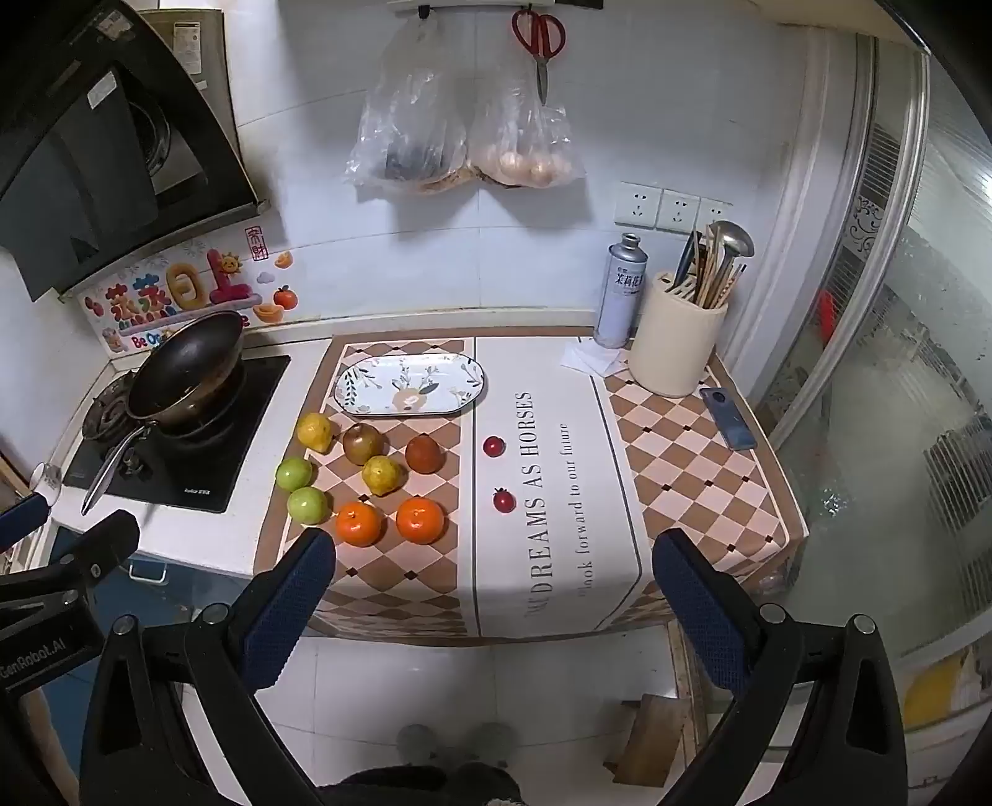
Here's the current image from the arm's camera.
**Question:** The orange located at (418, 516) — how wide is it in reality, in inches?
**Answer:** Somewhere near 2.6 in.

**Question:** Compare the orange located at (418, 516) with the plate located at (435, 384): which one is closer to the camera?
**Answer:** The orange sits closer.

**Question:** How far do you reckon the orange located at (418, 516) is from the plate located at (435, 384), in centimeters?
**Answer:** It comes to 28.6 cm.

